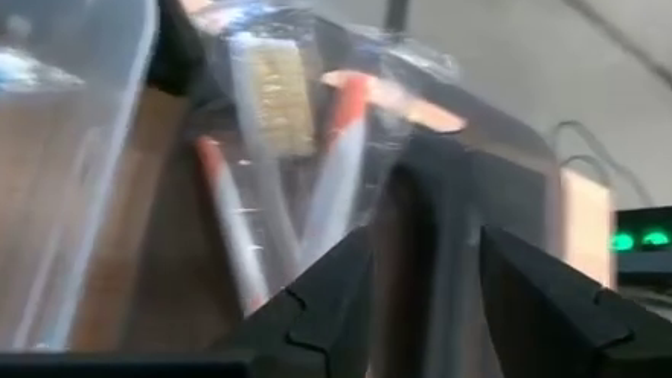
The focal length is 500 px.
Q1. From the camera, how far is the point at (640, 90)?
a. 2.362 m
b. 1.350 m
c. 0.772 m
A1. a

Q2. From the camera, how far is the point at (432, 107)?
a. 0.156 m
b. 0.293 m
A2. a

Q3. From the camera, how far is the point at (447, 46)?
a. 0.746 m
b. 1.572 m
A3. b

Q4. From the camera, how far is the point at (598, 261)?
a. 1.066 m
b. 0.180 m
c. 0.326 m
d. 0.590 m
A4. c

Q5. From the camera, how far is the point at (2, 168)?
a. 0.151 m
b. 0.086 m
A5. a

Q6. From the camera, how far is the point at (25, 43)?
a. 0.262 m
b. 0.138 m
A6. b

